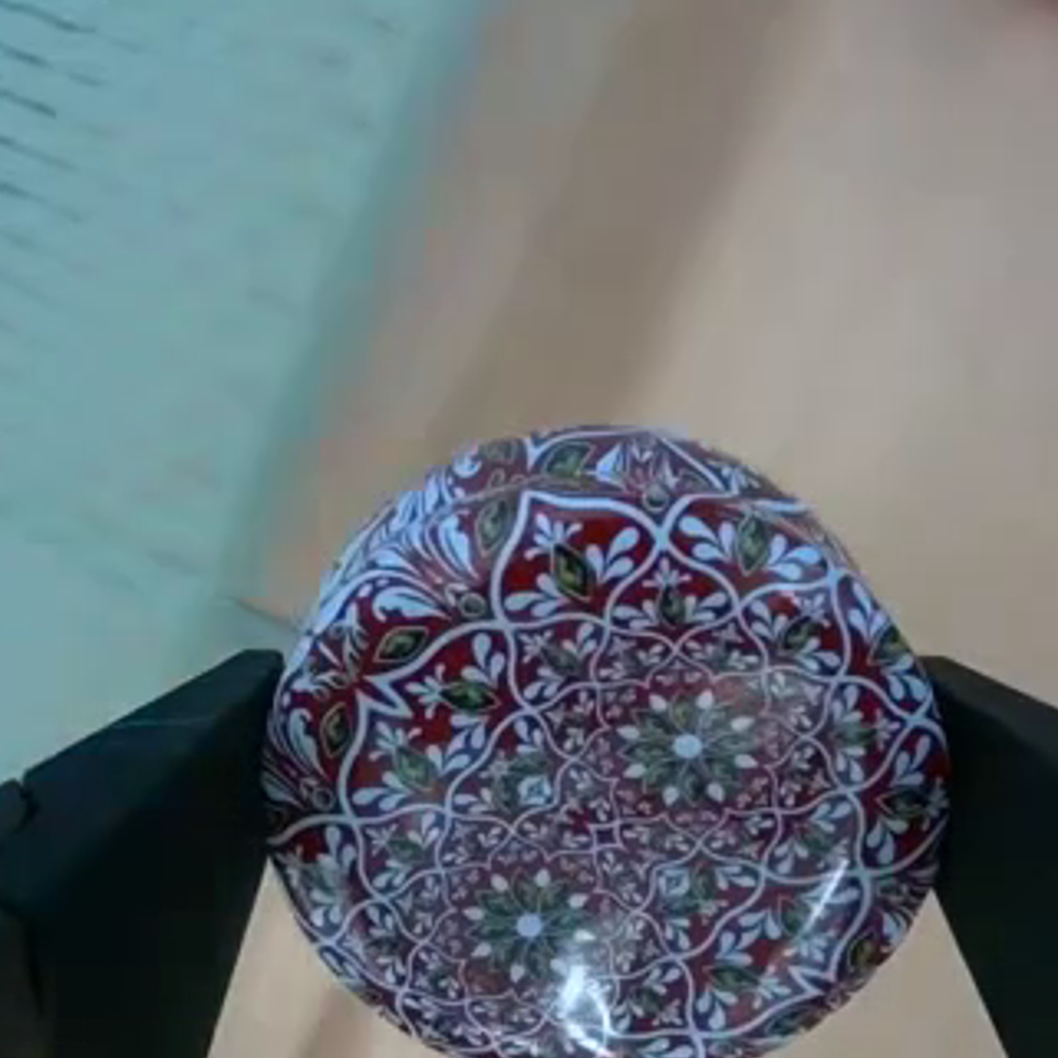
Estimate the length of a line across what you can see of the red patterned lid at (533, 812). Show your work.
Real span ~ 5.9 cm
Opposite edges: (325, 960), (863, 579)
Apparent span = sqrt((863 - 325)**2 + (960 - 579)**2) = 659 px
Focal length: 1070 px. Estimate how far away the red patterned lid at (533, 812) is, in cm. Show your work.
Depth = focal length * real span / apparent span = 1070 * 5.9 / 659 = 9.6 cm
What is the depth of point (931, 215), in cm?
27.1
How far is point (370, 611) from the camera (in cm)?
9.2
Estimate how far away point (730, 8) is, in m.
0.29
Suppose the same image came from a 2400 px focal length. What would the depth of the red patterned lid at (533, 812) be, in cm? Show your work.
Depth = focal length * real span / apparent span = 2400 * 5.9 / 659 = 21.5 cm
